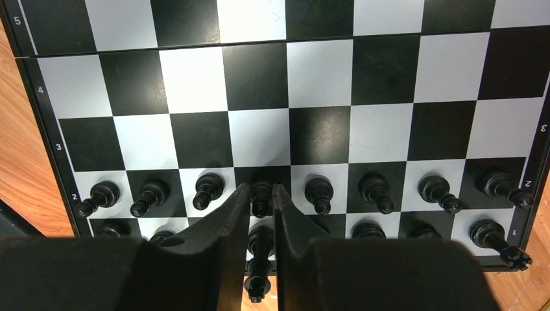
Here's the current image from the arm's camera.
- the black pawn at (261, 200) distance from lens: 15cm
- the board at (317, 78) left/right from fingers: right by 3cm
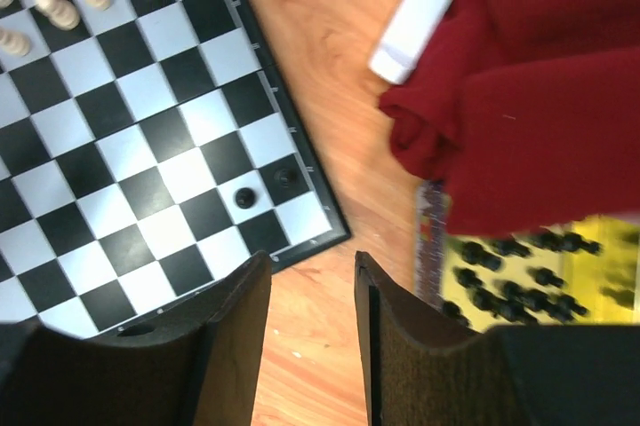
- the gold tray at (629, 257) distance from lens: 31cm
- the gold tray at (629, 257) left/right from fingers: right by 25cm
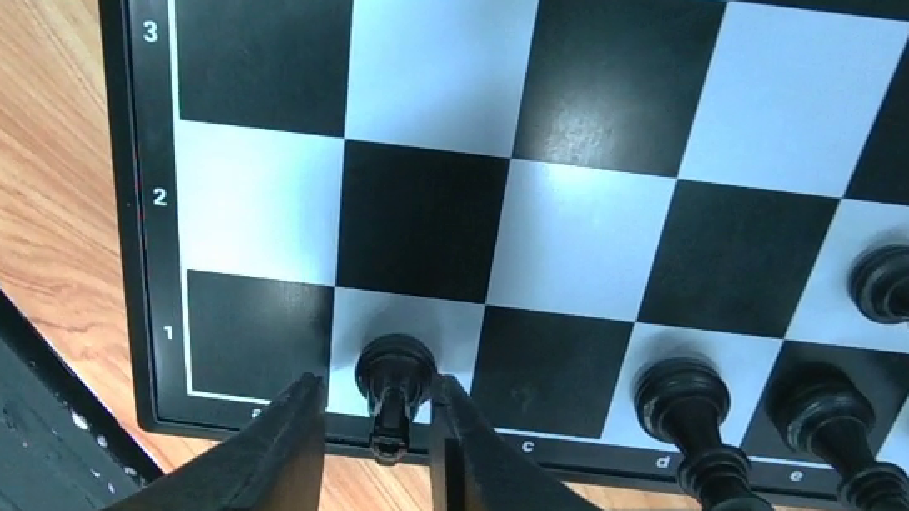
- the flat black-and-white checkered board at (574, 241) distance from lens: 14cm
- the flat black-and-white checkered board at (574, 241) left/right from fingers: right by 4cm
